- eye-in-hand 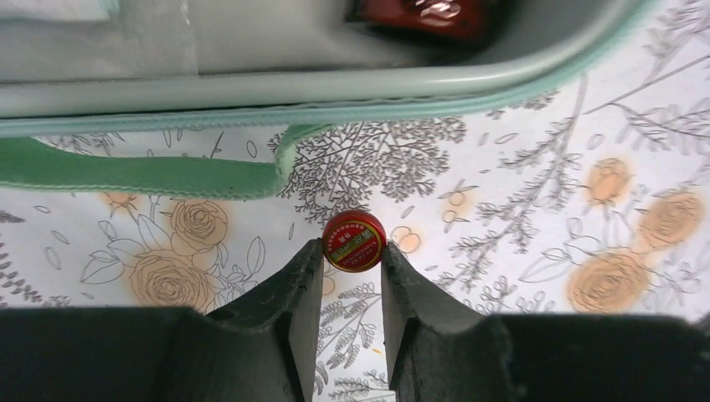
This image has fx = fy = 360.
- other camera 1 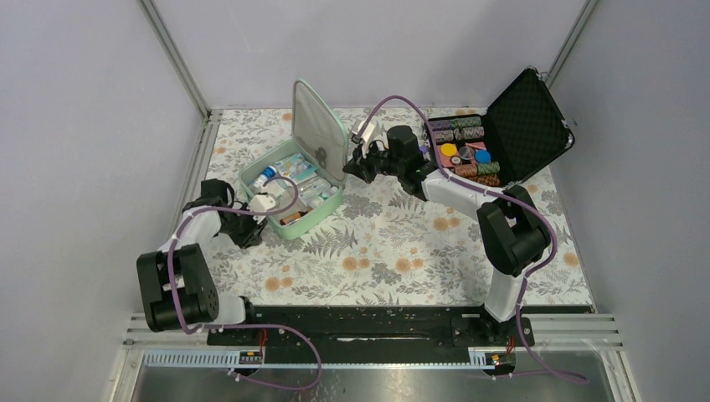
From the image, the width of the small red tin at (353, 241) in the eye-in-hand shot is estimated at 1.0in.
